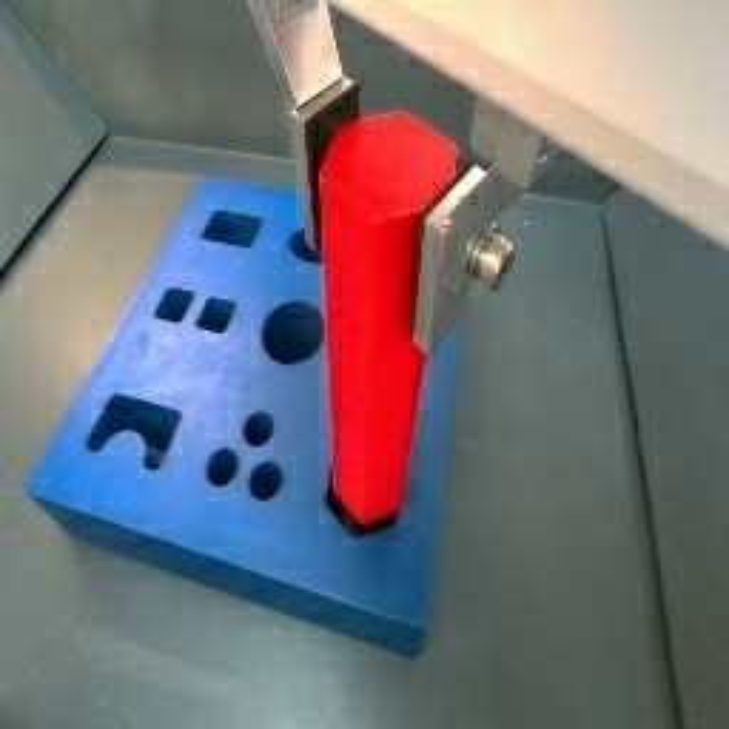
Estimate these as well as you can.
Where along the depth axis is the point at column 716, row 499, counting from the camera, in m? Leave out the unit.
0.248
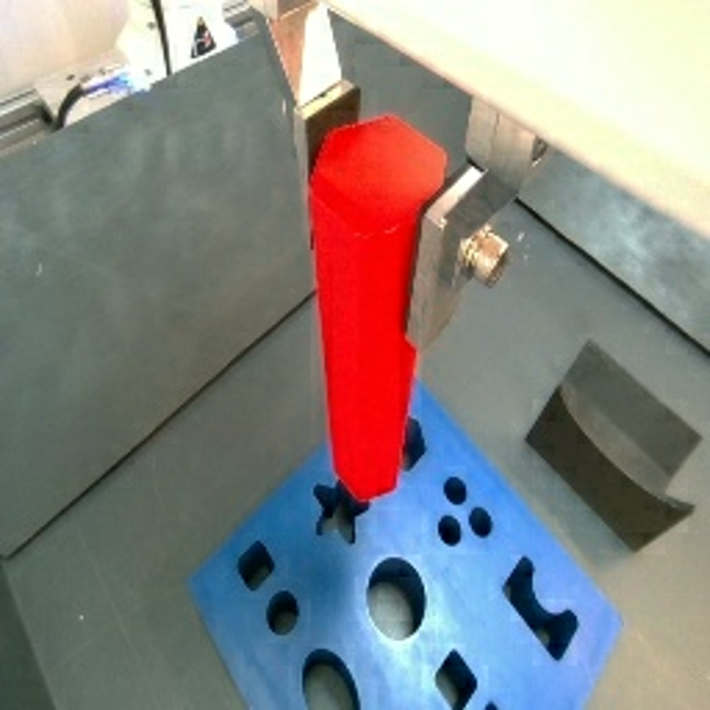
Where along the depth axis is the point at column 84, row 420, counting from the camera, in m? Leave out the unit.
0.370
